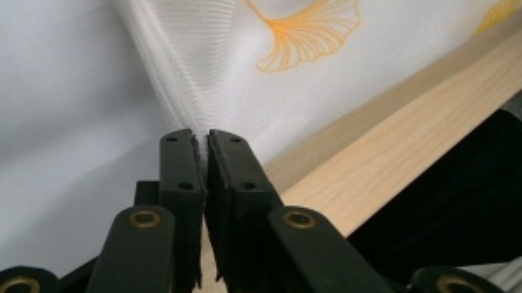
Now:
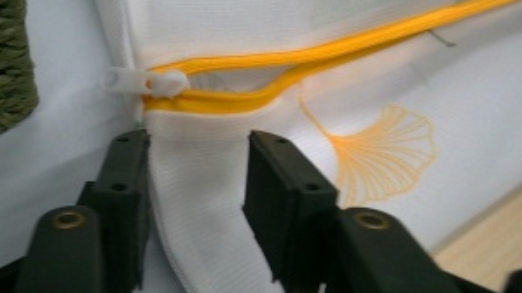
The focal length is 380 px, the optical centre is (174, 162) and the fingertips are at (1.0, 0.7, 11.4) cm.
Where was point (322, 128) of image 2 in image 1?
[256, 10]
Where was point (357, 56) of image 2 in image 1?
out of view
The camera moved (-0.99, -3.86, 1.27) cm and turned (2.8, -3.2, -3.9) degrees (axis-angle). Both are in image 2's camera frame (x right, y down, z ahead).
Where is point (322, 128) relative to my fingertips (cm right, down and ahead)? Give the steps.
Match in image 1: (256, 10)
Lens distortion: small
Corrected for the turn = (256, 10) rotated by (-2.8, 3.2, 3.9) degrees = (286, 36)
Parallax in y = 36 - 128 = -92 px
Pixels from centre = 36 - 162 = -126 px
Depth = (focal length * move down - pixels from centre * move ahead) / parallax = (380 * (-3.86) - (-126) * 1.27) / (-92) = (-1466.8 - (-160.02)) / (-92) = -1306.78 / (-92) = 14.2 cm
Right of the camera = (x - centre x) * depth / focal length = (322 - 174) * 14.2 / 380 = 5.5 cm
Down from the camera = (y - centre y) * depth / focal length = (128 - 162) * 14.2 / 380 = -1.3 cm
From the fingertips = (right, down, depth) - fingertips = (5.5, -1.3, 14.2) - (1.0, 0.7, 11.4) = (4.5, -2.0, 2.8) cm
If I closed now, would that point be between the fingertips? no
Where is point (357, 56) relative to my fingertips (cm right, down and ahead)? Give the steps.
Match in image 1: out of view, so can't triangulate
Depth ~ 15.4 cm
Right of the camera = (x - centre x) * depth / focal length = (357 - 174) * 15.4 / 380 = 7.4 cm
Down from the camera = (y - centre y) * depth / focal length = (56 - 162) * 15.4 / 380 = -4.3 cm
From the fingertips = (right, down, depth) - fingertips = (7.4, -4.3, 15.4) - (1.0, 0.7, 11.4) = (6.4, -5.0, 4.0) cm
If I closed now, would that point be between the fingertips? no
